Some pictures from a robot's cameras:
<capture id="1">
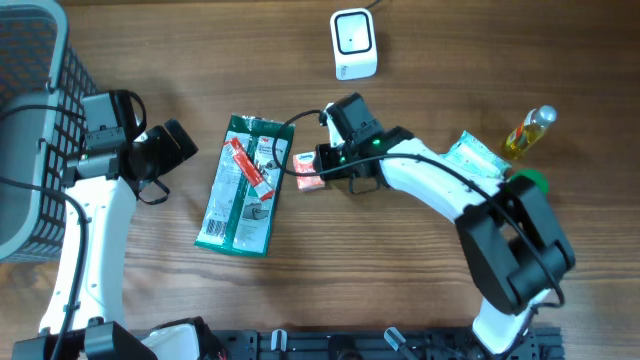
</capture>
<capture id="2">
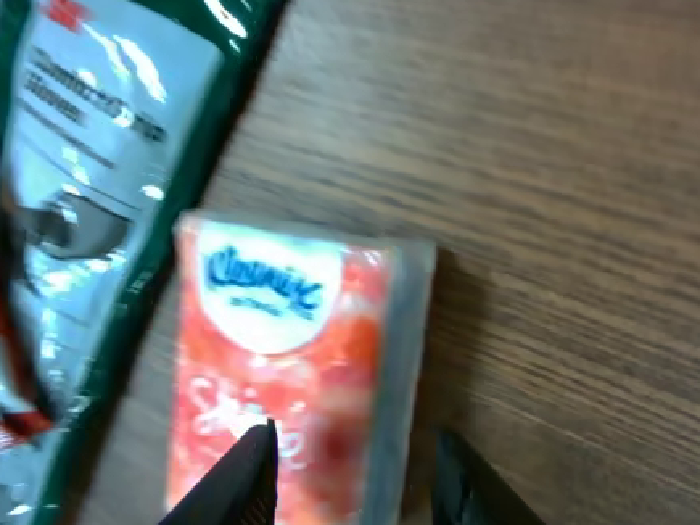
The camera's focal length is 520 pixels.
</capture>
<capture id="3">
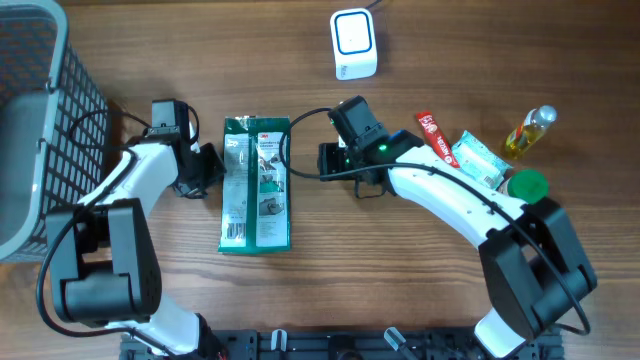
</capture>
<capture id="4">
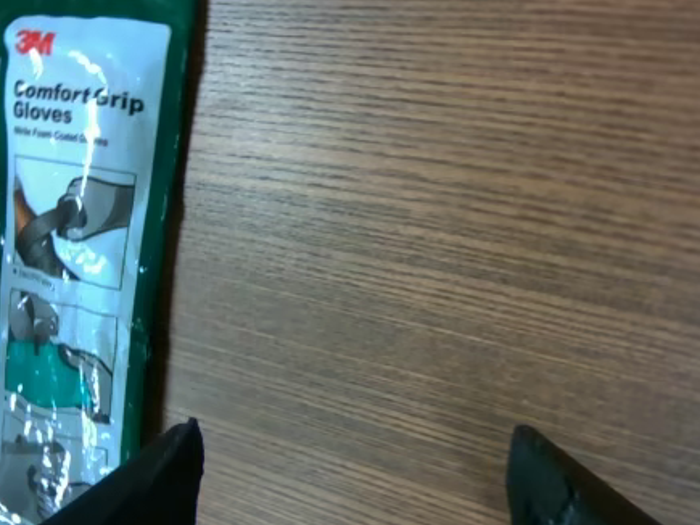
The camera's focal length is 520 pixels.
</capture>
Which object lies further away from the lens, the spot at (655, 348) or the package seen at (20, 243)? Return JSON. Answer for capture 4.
{"value": "package seen at (20, 243)"}
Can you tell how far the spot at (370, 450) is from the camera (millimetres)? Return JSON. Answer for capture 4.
{"value_mm": 161}
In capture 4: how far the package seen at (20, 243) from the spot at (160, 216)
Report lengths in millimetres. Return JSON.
{"value_mm": 54}
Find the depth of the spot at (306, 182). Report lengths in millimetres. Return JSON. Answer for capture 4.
{"value_mm": 161}
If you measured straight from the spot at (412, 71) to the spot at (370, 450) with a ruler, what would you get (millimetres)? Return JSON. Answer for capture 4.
{"value_mm": 113}
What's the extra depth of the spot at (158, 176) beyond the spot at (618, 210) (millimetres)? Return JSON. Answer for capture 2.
{"value_mm": 35}
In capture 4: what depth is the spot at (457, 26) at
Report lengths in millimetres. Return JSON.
{"value_mm": 143}
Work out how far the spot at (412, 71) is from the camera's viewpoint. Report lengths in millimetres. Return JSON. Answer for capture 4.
{"value_mm": 148}
